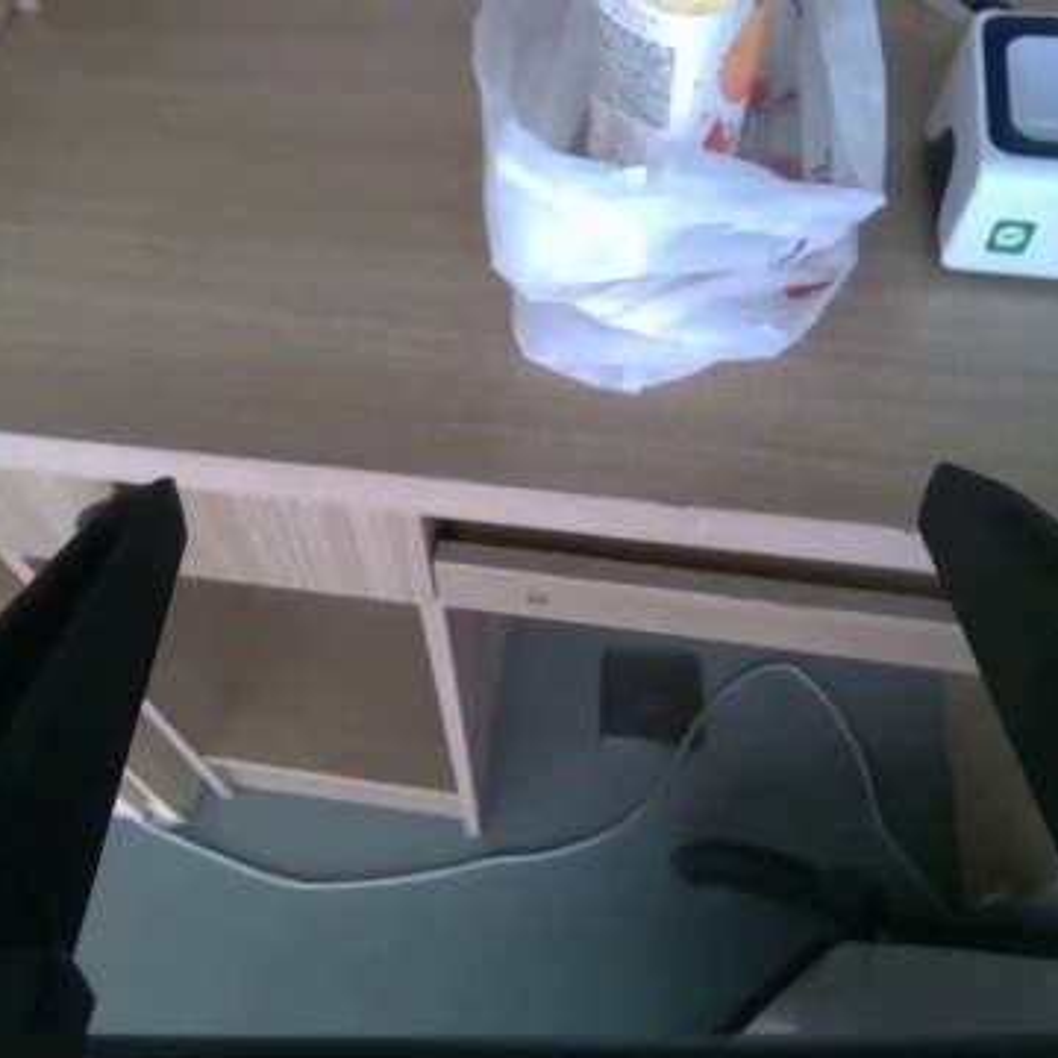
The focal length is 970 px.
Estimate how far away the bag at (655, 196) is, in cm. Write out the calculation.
Real span ≈ 15.8 cm
Opposite edges: (486, 196), (883, 196)
Apparent span = 883 - 486 = 397 px
Distance from the camera = focal length × real span / apparent span = 970 × 15.8 / 397 = 38.6 cm
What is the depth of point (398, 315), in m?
0.452
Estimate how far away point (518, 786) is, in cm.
103.7
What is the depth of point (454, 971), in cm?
94.6
